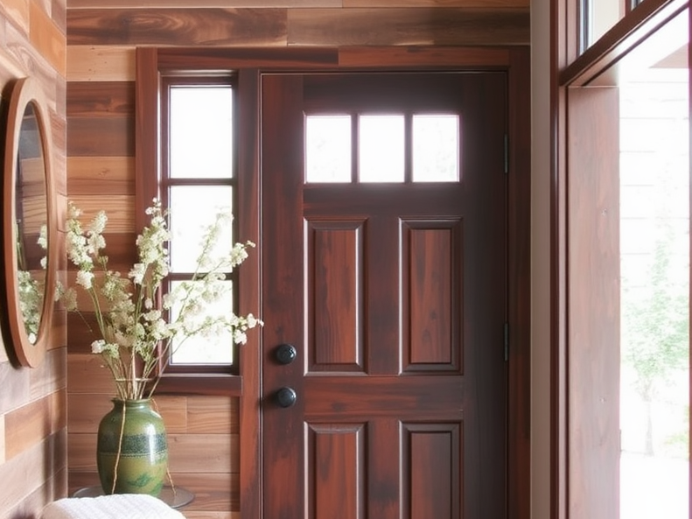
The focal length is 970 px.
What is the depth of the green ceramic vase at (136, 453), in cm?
315.4
